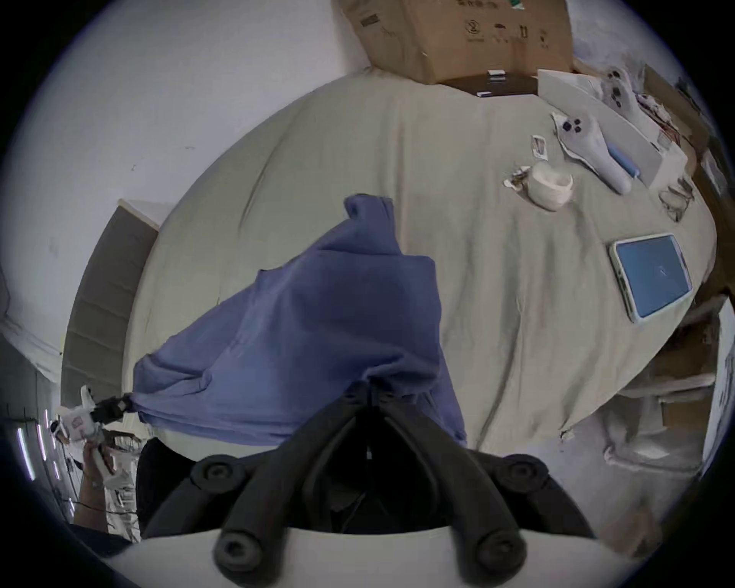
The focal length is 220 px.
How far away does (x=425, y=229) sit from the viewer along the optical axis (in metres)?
0.18

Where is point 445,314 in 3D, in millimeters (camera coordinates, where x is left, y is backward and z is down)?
(-56, -151, 15)

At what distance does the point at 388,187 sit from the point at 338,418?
222 millimetres

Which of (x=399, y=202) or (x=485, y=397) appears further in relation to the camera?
(x=399, y=202)

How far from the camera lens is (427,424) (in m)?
0.07

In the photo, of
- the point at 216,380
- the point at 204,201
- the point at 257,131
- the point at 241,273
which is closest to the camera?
the point at 216,380

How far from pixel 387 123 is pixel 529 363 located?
0.37 meters

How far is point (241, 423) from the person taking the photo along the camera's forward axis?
18.2 cm

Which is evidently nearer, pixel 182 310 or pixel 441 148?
pixel 441 148

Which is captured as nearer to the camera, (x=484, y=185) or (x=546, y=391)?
(x=546, y=391)

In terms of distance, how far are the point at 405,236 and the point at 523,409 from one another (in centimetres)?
16.7

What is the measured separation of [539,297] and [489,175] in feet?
0.45

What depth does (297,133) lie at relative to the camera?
0.41m

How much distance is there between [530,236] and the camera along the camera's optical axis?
14.5 centimetres

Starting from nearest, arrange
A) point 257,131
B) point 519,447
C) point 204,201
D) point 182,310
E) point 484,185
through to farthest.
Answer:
point 519,447, point 484,185, point 182,310, point 204,201, point 257,131

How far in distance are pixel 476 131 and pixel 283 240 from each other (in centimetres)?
29.3

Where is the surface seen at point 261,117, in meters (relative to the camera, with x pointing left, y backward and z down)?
(0.486, -0.703, -0.812)

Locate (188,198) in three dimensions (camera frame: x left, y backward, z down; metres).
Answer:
(0.819, -0.709, -0.438)

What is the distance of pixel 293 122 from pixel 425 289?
25.47 inches

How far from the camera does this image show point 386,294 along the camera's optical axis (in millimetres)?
155

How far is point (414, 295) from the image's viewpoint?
0.15 m

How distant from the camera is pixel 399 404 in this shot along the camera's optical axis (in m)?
0.08

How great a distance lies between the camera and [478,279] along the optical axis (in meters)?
0.15
